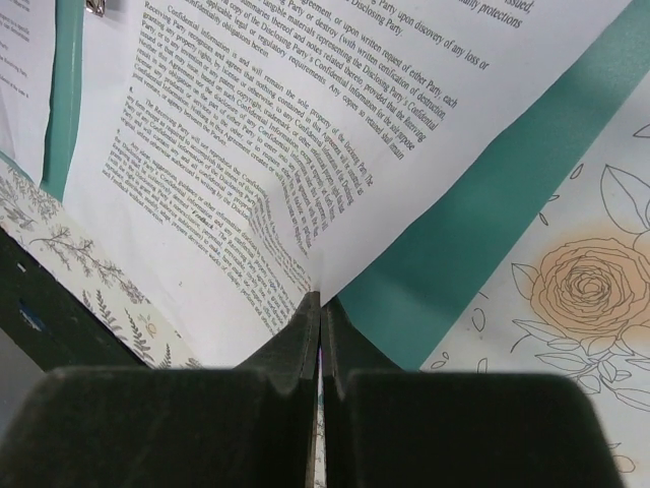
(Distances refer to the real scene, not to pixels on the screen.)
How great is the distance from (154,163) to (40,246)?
0.553 ft

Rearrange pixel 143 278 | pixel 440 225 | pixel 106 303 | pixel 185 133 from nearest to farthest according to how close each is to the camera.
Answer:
pixel 440 225 < pixel 185 133 < pixel 143 278 < pixel 106 303

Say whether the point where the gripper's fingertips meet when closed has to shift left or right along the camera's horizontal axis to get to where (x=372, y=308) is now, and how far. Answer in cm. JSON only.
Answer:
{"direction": "right", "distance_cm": 2.4}

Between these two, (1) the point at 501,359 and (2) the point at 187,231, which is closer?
(1) the point at 501,359

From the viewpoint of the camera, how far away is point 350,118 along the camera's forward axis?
6.52 inches

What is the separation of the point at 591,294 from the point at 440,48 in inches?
4.15

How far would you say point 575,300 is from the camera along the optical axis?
0.149 meters

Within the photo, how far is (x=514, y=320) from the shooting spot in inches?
6.39

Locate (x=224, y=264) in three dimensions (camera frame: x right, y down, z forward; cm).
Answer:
(-5.6, 0.9, 22.3)

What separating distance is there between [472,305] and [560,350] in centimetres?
3.7

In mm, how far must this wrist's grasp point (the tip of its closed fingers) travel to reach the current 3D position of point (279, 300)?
63

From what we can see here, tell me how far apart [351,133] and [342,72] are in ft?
0.080

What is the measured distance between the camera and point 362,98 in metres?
0.161

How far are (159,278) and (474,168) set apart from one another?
0.199 metres

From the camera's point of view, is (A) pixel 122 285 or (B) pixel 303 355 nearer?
(B) pixel 303 355

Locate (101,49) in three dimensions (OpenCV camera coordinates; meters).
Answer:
(-0.122, -0.108, 0.215)

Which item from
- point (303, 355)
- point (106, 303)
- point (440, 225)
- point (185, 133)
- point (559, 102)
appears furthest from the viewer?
point (106, 303)

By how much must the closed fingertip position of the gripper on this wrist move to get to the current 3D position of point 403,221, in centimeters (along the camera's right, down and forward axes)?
(3.4, -3.1, 1.9)

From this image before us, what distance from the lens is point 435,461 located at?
2.9 cm

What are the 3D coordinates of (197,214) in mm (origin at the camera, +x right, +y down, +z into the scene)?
(-71, -19, 222)

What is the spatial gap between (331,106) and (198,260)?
12.0 cm

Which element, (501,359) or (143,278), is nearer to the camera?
(501,359)

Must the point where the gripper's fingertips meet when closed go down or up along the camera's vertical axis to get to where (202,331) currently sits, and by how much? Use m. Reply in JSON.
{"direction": "down", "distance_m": 0.034}

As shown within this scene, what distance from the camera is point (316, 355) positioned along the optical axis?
0.299ft

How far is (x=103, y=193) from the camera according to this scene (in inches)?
10.01

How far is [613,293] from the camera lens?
0.143m

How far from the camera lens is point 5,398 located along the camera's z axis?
0.464 meters
